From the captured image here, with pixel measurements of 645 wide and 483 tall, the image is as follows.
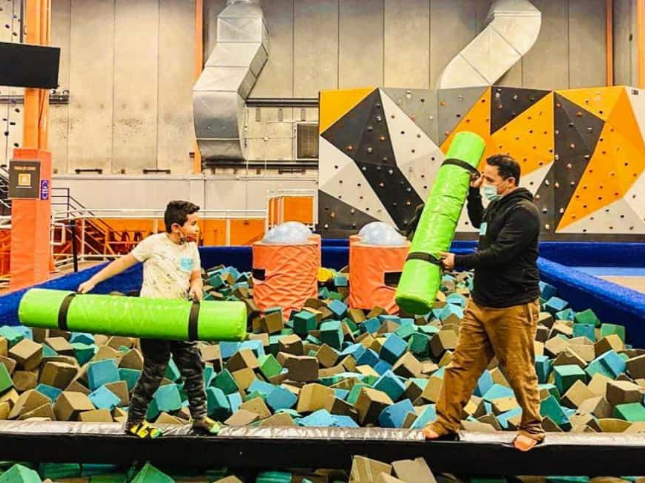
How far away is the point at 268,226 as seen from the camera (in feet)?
30.5

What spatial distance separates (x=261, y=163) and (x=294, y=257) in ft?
27.8

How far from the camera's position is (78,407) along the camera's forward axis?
274 cm

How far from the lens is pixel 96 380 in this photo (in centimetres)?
324

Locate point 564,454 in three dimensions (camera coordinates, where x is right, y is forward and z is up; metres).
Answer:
(0.93, 2.26, -0.82)

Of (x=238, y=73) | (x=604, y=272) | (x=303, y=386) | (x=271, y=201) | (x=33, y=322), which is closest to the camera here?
(x=33, y=322)

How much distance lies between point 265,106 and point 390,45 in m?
3.18

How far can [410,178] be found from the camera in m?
8.31

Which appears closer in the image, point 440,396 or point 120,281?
point 440,396

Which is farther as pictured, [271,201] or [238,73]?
[238,73]

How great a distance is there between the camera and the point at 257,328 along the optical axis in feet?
15.7

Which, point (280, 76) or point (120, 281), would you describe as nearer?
point (120, 281)

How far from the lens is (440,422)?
2.35 meters

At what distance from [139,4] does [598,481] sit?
14.1m

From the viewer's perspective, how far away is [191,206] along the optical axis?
2.41 metres

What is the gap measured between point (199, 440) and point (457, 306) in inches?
131

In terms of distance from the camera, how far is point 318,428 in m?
2.41

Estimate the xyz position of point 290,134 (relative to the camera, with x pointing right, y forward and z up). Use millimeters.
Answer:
(-728, 13490, 2451)

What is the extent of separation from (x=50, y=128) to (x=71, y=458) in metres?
12.9

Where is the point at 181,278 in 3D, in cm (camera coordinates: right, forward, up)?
(-58, 245, -15)

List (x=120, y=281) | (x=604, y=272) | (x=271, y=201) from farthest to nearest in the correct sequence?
(x=271, y=201) > (x=604, y=272) > (x=120, y=281)

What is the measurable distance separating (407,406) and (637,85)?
1220cm

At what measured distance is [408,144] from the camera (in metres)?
8.32
